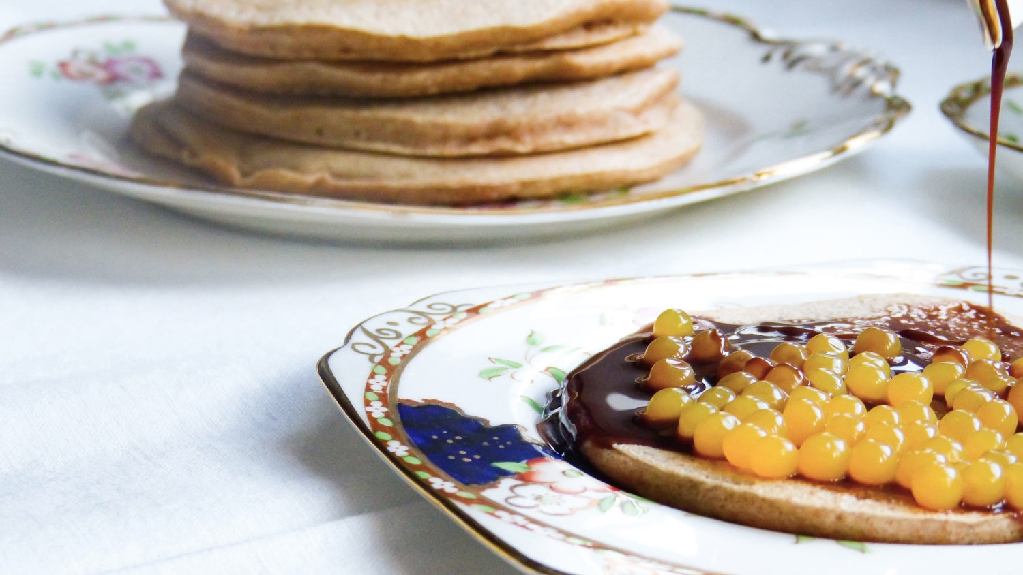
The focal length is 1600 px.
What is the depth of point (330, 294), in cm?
32.4
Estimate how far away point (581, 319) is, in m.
0.268
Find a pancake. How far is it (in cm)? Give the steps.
Position in the image: (412, 171)
Edge pixels: (130, 134), (678, 167)
Apparent span = sqrt((678 - 130)^2 + (167 - 134)^2) = 549 px
Real span: about 12.0 cm
Depth = focal length * real span / apparent span = 1600 * 12.0 / 549 = 35.0 cm
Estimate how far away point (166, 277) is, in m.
0.332
